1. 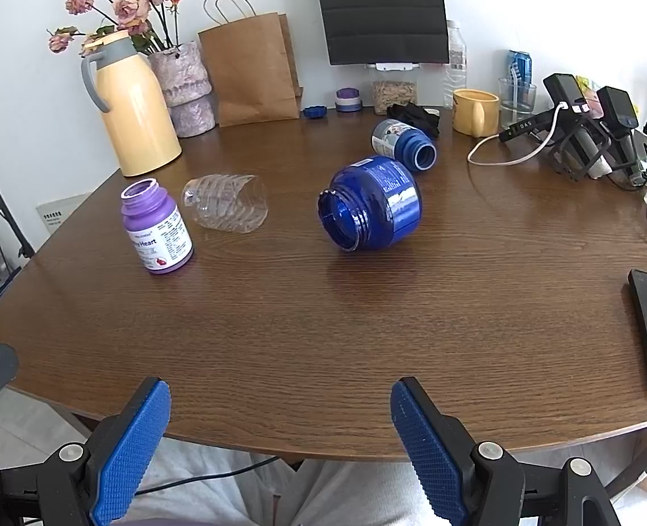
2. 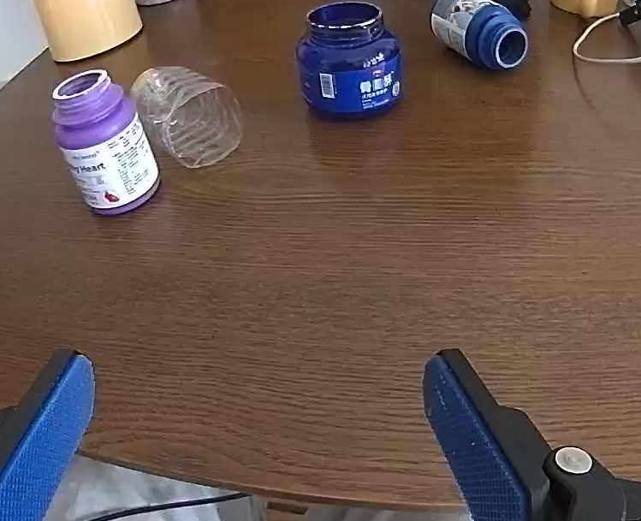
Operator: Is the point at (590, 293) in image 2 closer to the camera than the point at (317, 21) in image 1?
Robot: Yes.
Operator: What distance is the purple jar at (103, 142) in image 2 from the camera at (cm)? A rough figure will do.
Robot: 33 centimeters.
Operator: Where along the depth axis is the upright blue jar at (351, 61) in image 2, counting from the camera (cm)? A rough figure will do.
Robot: 39 centimeters.
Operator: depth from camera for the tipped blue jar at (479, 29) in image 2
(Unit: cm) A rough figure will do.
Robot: 43 centimeters.
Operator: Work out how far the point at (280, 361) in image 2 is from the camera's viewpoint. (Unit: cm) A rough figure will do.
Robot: 28 centimeters.
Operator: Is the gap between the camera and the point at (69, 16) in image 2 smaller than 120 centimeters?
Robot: Yes.
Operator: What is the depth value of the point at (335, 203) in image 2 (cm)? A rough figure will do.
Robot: 36 centimeters.
